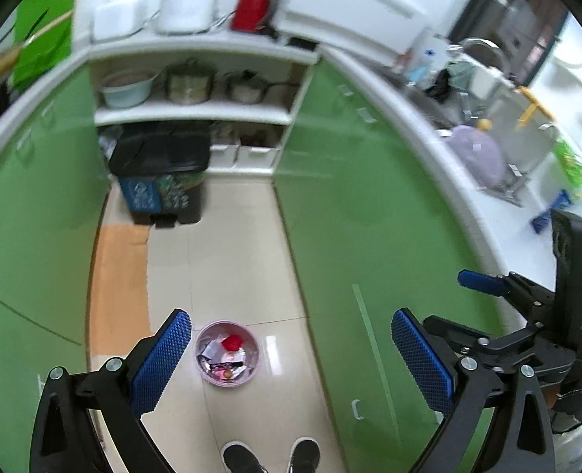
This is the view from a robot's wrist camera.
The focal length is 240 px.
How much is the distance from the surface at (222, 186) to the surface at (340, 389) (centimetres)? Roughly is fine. 112
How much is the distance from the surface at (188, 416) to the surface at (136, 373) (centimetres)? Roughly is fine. 89
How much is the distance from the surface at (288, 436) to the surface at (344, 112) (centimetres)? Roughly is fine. 114
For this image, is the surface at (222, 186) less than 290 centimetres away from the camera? Yes
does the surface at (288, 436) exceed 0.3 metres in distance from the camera Yes
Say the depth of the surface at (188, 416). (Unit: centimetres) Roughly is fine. 63
